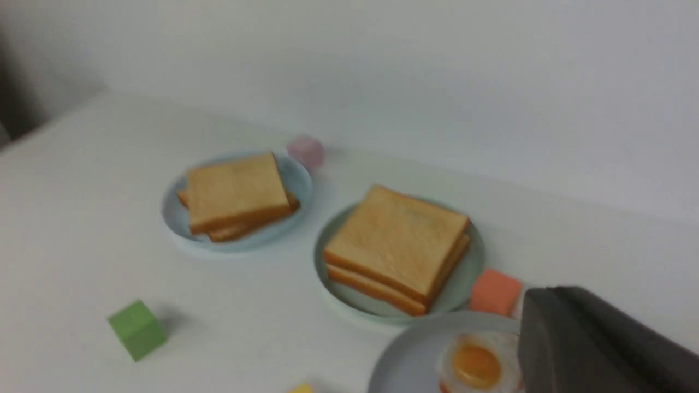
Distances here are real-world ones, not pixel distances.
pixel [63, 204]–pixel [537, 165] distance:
25 inches
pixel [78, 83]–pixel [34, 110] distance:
9 inches
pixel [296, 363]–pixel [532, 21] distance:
16 inches
